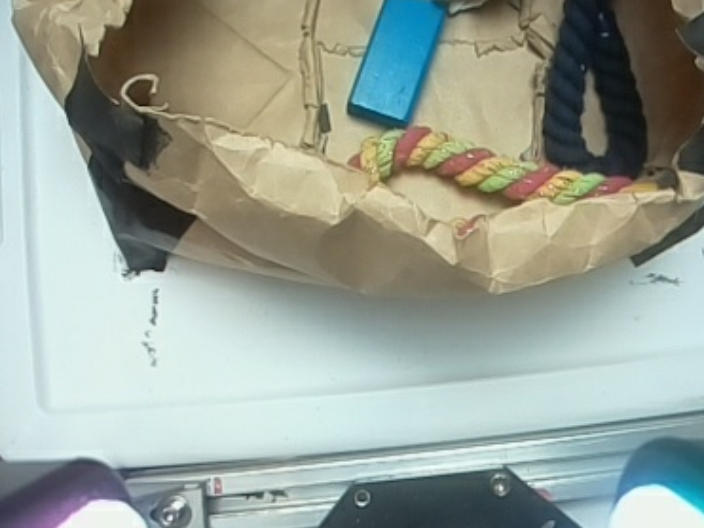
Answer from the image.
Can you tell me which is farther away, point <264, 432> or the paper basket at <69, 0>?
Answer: point <264, 432>
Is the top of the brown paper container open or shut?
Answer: It is open, so the inside can be seen.
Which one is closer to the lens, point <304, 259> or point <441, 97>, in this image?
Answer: point <304, 259>
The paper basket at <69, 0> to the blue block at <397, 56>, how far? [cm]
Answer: 14.3 cm
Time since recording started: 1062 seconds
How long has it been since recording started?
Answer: It has been 1062 seconds since recording started.
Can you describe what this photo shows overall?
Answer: A brown paper bag or basket with crumpled edges and black tape sits on a white surface, and a few objects lie inside it. Along the bottom of the photo there are metal and black parts, with bright glows in the two lower corners.
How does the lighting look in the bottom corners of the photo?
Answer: Very bright and overexposed.
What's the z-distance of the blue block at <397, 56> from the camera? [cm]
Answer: 28.9 cm
